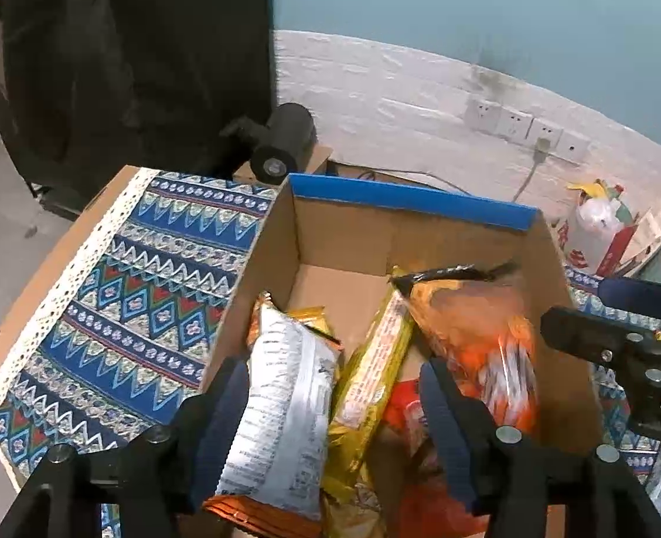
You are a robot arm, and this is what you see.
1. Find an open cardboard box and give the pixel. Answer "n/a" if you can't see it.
[411, 200]
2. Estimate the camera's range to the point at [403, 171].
~38.8 inches.
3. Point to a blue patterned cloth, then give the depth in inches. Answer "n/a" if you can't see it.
[147, 303], 13.4 inches
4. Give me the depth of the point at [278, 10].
~28.2 inches.
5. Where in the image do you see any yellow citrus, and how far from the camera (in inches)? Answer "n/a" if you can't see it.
n/a
